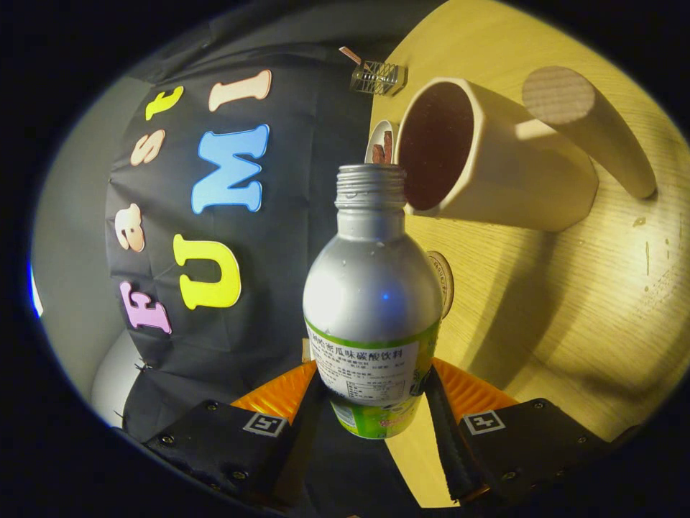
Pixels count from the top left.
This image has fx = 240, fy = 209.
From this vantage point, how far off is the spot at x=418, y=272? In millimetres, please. 90 mm
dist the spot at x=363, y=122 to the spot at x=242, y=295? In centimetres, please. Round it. 80 cm
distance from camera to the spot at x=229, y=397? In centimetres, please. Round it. 78 cm
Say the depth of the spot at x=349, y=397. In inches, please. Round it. 4 in
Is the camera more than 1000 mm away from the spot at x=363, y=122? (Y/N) N
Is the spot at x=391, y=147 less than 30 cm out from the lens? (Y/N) N
